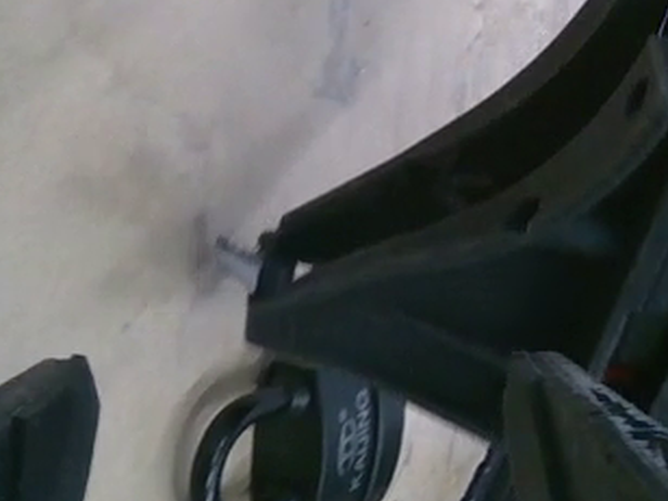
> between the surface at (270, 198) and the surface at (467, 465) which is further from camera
The surface at (467, 465)
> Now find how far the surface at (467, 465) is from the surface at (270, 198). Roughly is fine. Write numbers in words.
Ten inches
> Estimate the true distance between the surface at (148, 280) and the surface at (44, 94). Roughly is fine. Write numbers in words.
Two inches
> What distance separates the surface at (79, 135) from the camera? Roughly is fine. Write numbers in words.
Eight inches
